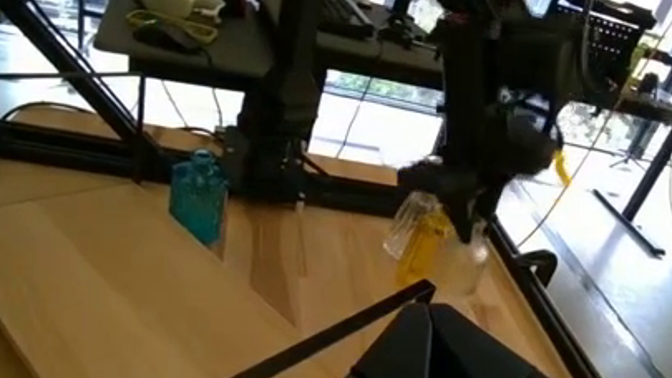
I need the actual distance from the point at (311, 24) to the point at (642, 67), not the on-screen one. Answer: about 252.5 centimetres
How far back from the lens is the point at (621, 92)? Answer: about 242.4 centimetres
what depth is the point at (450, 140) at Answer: about 52.4 centimetres
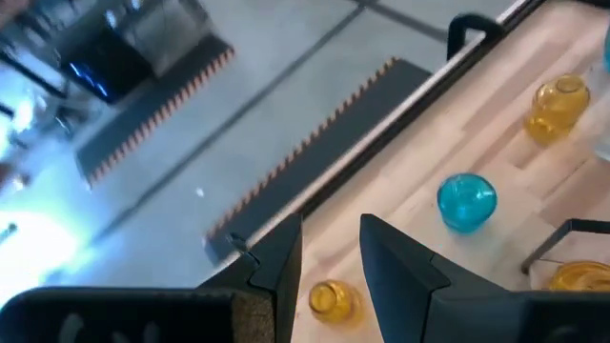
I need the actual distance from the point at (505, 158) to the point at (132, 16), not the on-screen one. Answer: about 298.5 centimetres
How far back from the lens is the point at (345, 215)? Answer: about 52.3 centimetres
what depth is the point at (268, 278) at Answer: about 6.2 centimetres
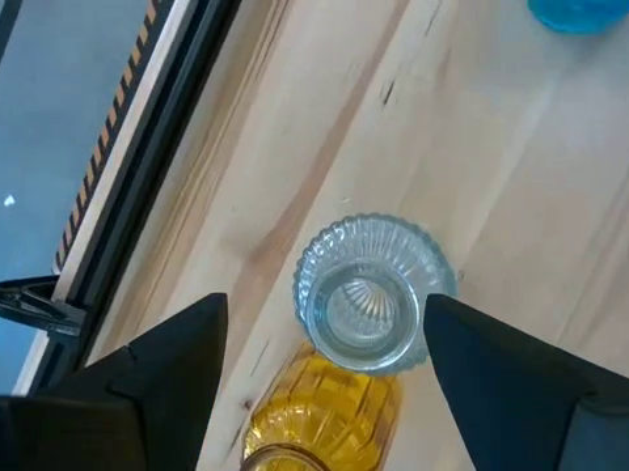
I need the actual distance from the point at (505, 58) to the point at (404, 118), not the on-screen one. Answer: about 5.9 centimetres
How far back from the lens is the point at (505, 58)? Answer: about 22.6 centimetres
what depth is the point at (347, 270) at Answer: about 12.6 centimetres
